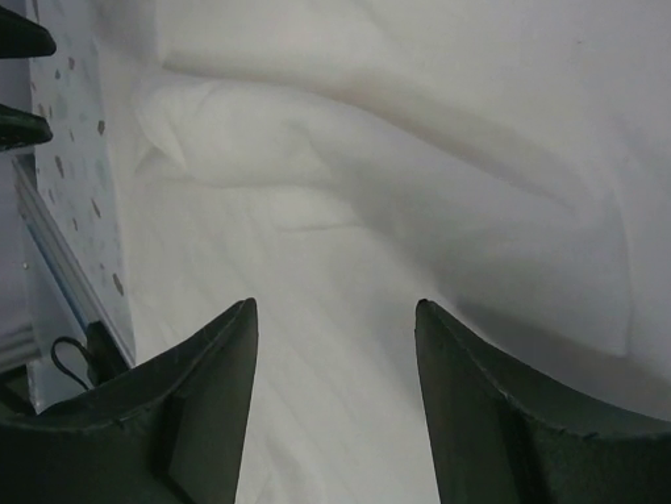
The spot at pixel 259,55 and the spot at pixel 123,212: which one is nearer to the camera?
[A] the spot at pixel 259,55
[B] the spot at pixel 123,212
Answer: [A] the spot at pixel 259,55
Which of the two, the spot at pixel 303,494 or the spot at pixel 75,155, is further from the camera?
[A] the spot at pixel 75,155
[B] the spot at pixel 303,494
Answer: [A] the spot at pixel 75,155
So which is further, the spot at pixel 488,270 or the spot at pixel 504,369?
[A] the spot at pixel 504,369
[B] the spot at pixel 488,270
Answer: [B] the spot at pixel 488,270
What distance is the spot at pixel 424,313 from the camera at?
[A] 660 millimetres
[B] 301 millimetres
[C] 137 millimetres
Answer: [C] 137 millimetres
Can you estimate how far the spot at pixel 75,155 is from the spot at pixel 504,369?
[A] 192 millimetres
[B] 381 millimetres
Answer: [B] 381 millimetres
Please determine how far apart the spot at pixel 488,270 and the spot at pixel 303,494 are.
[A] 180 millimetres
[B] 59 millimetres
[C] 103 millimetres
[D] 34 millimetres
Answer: [A] 180 millimetres
